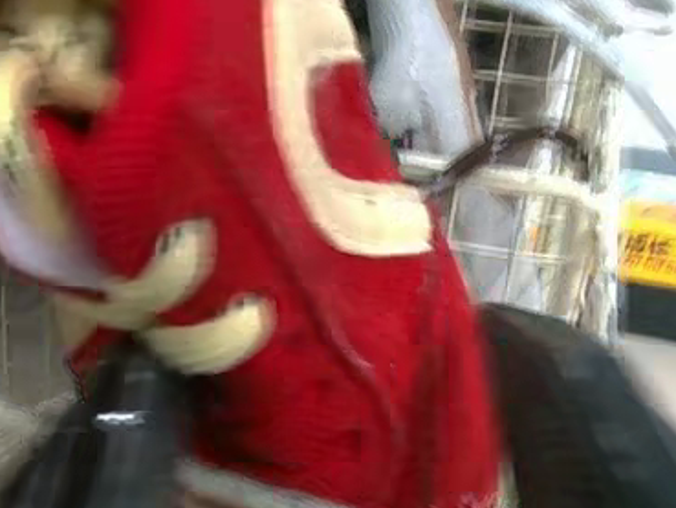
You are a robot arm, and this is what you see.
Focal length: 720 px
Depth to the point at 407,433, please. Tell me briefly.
Close to 96 mm.
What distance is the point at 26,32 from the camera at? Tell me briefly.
Close to 72 mm.
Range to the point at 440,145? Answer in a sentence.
Its depth is about 134 mm.
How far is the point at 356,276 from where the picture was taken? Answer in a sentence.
The point at 356,276 sits about 88 mm away.
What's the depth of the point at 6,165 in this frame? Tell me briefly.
Looks like 65 mm.
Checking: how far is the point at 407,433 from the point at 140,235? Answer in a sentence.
They're about 48 mm apart.
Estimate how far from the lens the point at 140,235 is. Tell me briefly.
Roughly 66 mm.
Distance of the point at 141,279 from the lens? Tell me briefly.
Somewhere near 69 mm.
